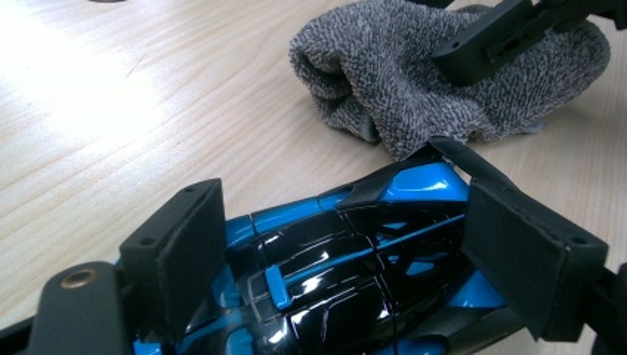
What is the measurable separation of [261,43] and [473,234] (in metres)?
0.19

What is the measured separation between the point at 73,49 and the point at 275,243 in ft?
0.69

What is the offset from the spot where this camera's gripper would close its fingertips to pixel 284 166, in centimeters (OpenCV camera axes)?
(-2.4, -1.3, 4.3)

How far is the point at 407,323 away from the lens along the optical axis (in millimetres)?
76

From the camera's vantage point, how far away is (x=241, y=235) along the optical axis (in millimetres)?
92

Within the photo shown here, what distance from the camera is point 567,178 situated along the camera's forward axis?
0.16 metres

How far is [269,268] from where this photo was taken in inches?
3.20

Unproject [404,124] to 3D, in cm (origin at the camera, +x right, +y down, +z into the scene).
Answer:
(4.1, -2.4, 14.4)

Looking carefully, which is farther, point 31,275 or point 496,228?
point 31,275

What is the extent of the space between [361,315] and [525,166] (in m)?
0.14

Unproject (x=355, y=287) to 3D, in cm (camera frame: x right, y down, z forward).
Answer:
(1.0, 2.6, 7.7)

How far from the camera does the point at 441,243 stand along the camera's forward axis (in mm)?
88

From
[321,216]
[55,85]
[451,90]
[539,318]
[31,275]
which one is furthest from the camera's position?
[55,85]

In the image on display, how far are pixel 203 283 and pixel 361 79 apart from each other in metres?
0.10

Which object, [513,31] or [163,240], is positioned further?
[513,31]

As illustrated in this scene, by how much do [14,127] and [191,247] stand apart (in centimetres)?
15.6

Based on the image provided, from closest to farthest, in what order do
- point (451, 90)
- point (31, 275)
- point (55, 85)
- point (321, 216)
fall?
1. point (321, 216)
2. point (31, 275)
3. point (451, 90)
4. point (55, 85)

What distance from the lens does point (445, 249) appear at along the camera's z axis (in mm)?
87

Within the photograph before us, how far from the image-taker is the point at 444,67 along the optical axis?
0.15 m

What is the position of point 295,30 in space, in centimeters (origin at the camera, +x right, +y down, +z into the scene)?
(-1.4, -11.0, 23.8)

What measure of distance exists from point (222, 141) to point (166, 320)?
0.11 metres

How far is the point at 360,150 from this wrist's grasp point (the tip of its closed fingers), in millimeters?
59

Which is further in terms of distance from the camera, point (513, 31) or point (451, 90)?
point (451, 90)

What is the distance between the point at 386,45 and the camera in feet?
0.46

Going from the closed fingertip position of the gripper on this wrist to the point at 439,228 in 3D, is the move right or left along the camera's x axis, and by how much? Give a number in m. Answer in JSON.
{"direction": "right", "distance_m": 0.026}

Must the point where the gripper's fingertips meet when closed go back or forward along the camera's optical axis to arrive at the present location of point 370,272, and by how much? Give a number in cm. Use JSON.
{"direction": "back", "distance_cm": 3.4}

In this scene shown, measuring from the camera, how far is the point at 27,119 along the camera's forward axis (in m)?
0.16
